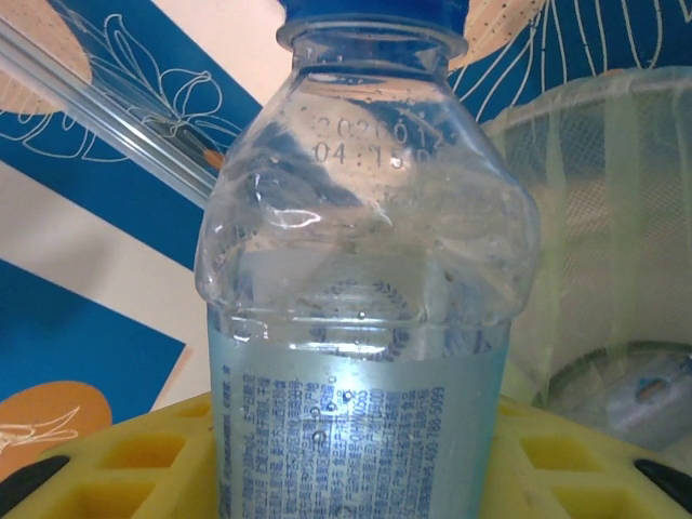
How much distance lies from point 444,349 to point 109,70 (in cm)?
59.6

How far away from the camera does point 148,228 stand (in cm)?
64.8

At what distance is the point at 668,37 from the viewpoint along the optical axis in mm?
235

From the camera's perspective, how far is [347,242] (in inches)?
2.43

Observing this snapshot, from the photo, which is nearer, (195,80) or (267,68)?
(267,68)

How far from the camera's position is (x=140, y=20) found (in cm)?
40.7

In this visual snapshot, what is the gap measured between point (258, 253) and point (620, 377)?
40.5 cm

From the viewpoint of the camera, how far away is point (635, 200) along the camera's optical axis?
0.228m

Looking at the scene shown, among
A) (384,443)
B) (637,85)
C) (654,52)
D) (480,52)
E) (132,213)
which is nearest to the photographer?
(384,443)

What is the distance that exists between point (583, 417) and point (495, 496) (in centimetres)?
35.7

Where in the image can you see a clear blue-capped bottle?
(356, 270)

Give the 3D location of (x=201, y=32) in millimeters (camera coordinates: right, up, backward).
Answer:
(-131, 209, -389)

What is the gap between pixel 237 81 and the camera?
0.433 metres

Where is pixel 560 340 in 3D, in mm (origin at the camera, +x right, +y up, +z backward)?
(183, -68, -356)

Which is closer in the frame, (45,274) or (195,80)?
(195,80)

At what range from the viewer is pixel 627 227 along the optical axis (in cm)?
24.9

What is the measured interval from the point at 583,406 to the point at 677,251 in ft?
0.612

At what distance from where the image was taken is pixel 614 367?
37.2cm
